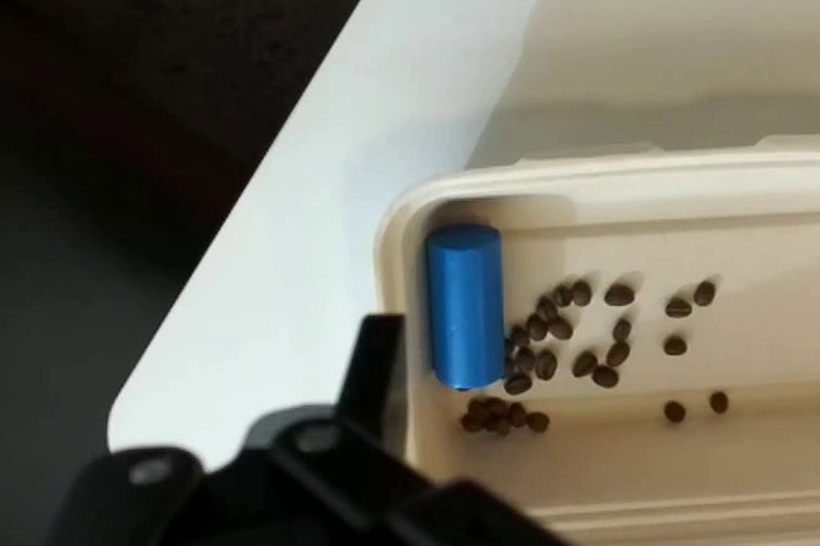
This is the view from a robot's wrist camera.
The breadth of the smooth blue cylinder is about 0.029 m.
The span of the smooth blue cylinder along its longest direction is 0.065 m.
